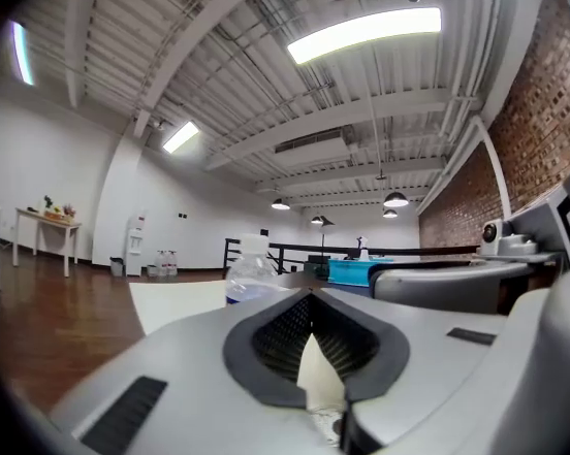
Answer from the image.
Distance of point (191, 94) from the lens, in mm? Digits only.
1573
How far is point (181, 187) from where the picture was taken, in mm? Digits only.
2973
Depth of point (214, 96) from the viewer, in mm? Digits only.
1645
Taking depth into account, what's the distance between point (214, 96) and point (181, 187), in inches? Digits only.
79.8
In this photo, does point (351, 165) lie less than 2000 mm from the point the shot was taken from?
no
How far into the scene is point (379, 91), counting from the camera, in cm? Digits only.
124.8
